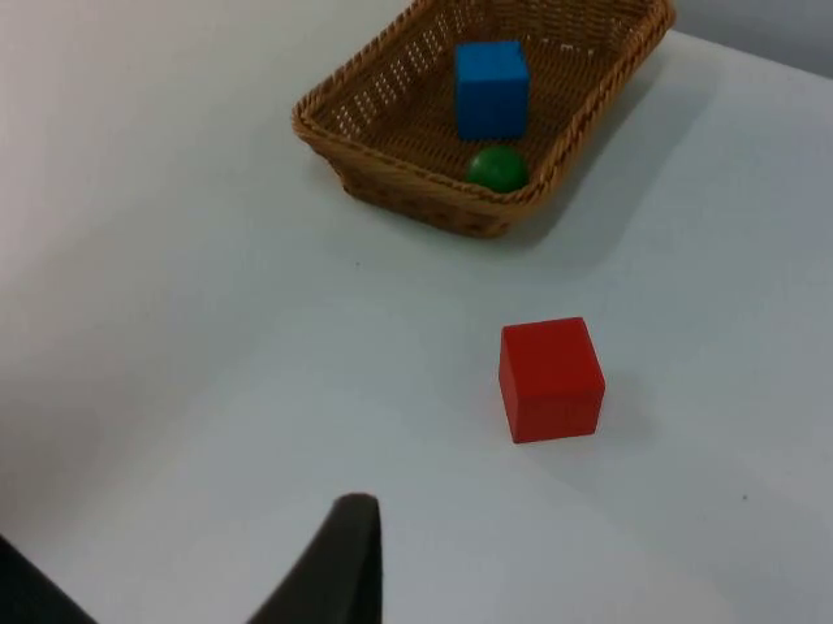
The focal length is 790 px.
Q: The blue block: how wide (millimetres)? No need to be exact. Tell me briefly.
A: Something like 52 mm.
Q: Before I do anything, I need to know how wide the red cube is. In millimetres, please. No need to be exact. Tell me briefly.
A: Around 58 mm across.
Q: Which is nearer to us in this shot, the basket or the green ball? Tell me briefly.
A: It's the green ball.
Q: The red cube or the blue block: which one is nearer the camera? Tell me briefly.
A: It looks like the red cube is nearer.
